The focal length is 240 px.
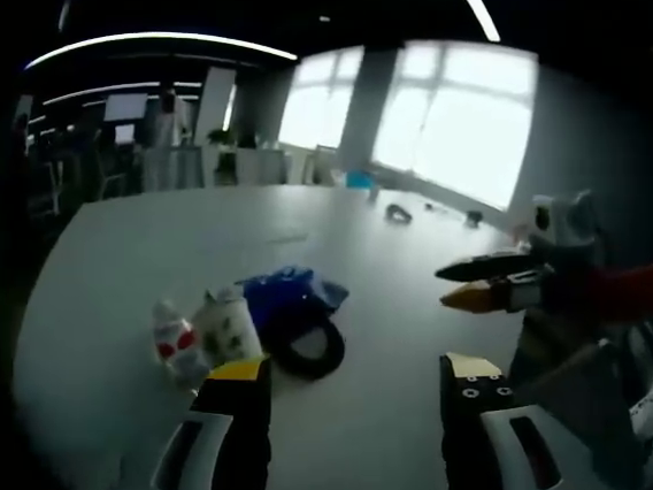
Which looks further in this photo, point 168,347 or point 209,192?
point 209,192

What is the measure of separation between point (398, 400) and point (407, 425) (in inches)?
1.42

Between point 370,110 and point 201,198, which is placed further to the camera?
point 370,110

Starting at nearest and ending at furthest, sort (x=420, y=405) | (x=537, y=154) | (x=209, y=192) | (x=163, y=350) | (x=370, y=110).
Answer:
(x=163, y=350), (x=420, y=405), (x=209, y=192), (x=537, y=154), (x=370, y=110)

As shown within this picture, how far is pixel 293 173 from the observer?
391.4 cm

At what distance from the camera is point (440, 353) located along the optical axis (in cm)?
32.6

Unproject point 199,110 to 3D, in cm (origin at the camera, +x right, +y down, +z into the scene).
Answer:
(-279.3, -287.5, 416.3)

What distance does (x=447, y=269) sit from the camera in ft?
0.804

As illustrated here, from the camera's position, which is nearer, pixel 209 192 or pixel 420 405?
pixel 420 405

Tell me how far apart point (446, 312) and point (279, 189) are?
0.947 metres

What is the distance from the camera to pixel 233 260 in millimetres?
481

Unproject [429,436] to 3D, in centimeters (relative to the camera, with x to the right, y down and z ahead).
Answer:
(11.0, 21.5, 19.3)

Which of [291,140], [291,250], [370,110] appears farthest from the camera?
[291,140]

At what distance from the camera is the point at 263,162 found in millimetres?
1649

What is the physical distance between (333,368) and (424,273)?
40.3cm

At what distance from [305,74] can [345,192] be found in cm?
357.3

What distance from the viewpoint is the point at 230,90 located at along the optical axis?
14.426 ft

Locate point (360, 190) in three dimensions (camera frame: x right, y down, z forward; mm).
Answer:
(212, -348, 1520)

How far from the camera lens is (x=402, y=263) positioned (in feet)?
2.027

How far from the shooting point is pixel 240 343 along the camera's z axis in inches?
8.56

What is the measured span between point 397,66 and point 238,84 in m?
4.086

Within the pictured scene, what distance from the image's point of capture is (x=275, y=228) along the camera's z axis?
678 millimetres

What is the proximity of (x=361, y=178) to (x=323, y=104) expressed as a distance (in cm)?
216.1
